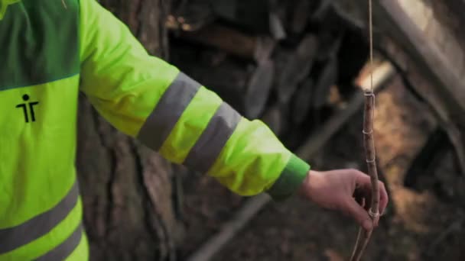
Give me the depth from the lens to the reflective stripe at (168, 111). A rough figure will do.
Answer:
Approx. 1.6 m
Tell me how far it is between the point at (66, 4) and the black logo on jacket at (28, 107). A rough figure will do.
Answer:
Approx. 0.2 m
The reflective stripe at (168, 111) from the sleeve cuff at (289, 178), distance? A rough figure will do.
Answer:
Approx. 0.3 m
